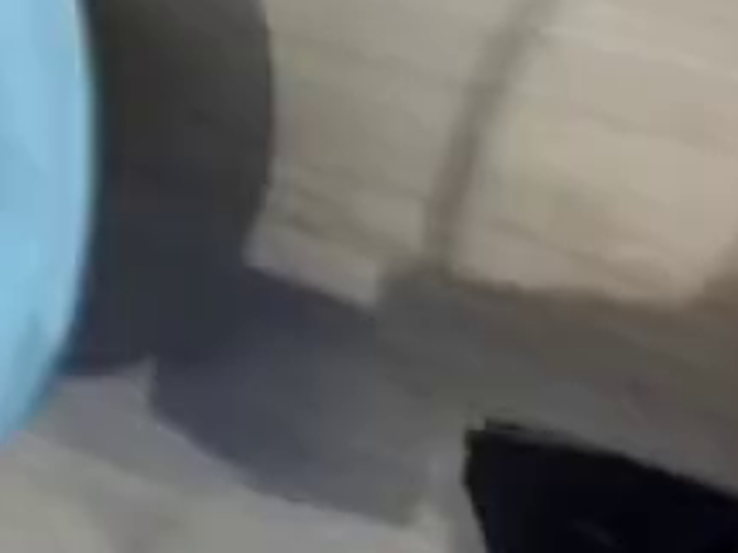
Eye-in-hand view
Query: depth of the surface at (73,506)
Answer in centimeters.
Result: Approximately 28.4cm.
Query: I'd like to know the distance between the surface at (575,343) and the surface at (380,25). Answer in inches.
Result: Approximately 2.6in.
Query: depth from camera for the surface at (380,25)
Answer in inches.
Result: Approximately 9.2in.
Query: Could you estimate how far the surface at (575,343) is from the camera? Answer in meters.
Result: Approximately 0.231m.
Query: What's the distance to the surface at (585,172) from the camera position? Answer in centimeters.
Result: Approximately 22.5cm.
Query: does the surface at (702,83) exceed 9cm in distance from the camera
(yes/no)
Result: Yes.
